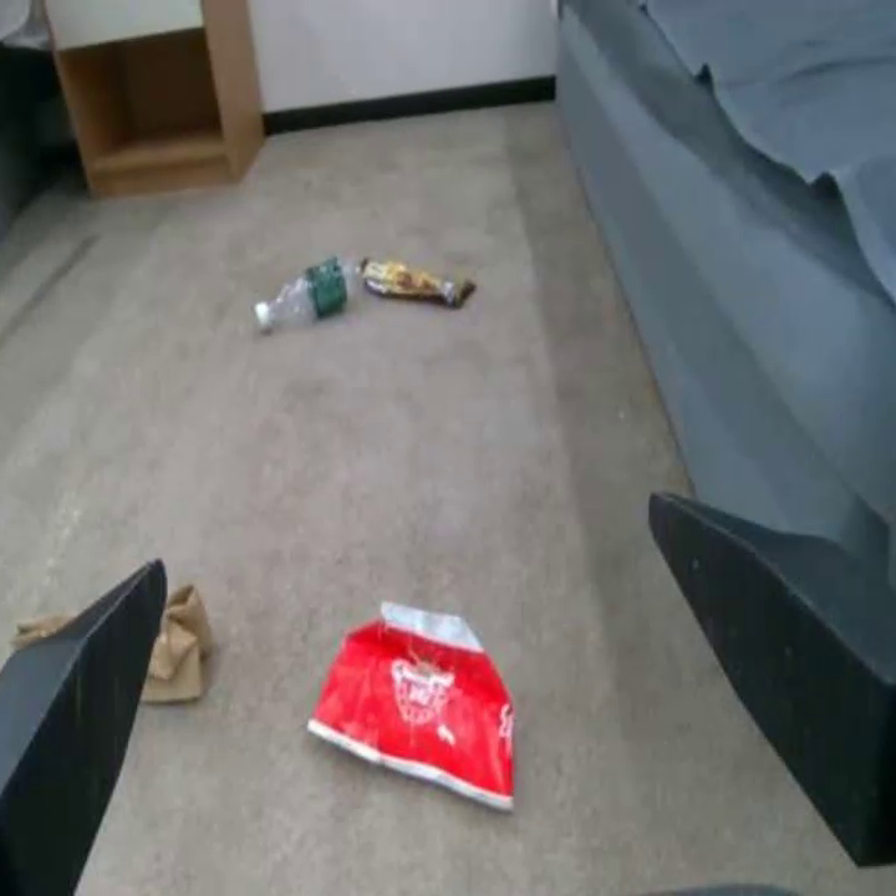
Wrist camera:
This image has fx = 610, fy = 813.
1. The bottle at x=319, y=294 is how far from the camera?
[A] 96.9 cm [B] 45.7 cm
A
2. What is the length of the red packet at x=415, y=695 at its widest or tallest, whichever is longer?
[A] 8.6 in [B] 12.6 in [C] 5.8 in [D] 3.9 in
C
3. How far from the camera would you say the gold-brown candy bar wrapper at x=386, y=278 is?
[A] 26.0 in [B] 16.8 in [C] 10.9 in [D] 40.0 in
D
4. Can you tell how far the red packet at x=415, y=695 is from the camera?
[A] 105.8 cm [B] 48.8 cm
B
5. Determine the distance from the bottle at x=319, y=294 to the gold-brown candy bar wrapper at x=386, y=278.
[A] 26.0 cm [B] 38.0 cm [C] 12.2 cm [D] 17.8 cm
C
